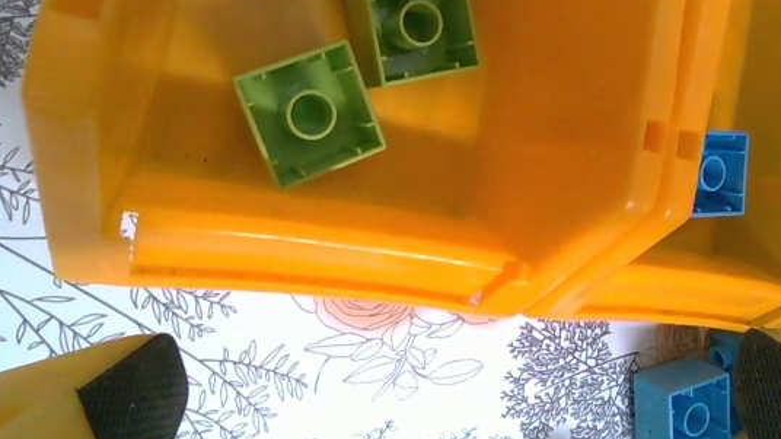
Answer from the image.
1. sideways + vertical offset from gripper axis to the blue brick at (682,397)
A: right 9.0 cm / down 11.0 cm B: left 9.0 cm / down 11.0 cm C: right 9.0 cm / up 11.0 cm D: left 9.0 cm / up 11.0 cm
A
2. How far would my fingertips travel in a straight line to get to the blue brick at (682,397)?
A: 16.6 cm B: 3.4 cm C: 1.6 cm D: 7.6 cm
A
